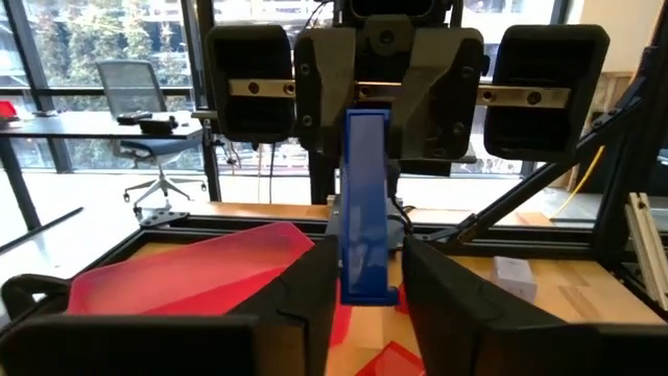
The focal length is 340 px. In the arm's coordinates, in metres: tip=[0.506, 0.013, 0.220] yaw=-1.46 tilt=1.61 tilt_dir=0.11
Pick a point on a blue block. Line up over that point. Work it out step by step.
Blue block: pixel (362, 235)
Going straight down, the gripper lands at: (368, 250)
Offset right in the image ≈ -0.003 m
Offset up in the image ≈ -0.010 m, ignoring height (the point only appears above the landing spot because of the viewpoint)
Image right, in the arm's axes = (cos(yaw), sin(yaw)) = (cos(-1.46), sin(-1.46)) = (0.111, -0.994)
Image up, in the arm's axes = (-sin(yaw), cos(yaw)) = (0.994, 0.111)
Move = offset right × image right + offset up × image up = -0.003 × (0.111, -0.994) + (-0.010) × (0.994, 0.111) = (-0.010, 0.002) m
Target = tip + move = (0.506, 0.013) + (-0.010, 0.002) = (0.496, 0.015) m
Length of the move = √((-0.010)² + 0.002²) = 0.010 m
Lined up before the move (within 0.02 m)? 0.010 < 0.02, so yes
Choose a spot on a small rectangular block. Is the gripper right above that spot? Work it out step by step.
Small rectangular block: pixel (511, 272)
Going straight down, the gripper lands at: (368, 250)
Offset right in the image ≈ 0.215 m
Offset up in the image ≈ 0.283 m, ignoring height (the point only appears below the landing spot because of the viewpoint)
Image right, in the arm's axes = (cos(yaw), sin(yaw)) = (cos(-1.46), sin(-1.46)) = (0.111, -0.994)
Image up, in the arm's axes = (-sin(yaw), cos(yaw)) = (0.994, 0.111)
Move = offset right × image right + offset up × image up = 0.215 × (0.111, -0.994) + 0.283 × (0.994, 0.111) = (0.305, -0.182) m
Target = tip + move = (0.506, 0.013) + (0.305, -0.182) = (0.811, -0.169) m
Length of the move = √(0.305² + (-0.182)²) = 0.355 m
Lined up (within 0.02 m)? 0.355 ≥ 0.02, so no
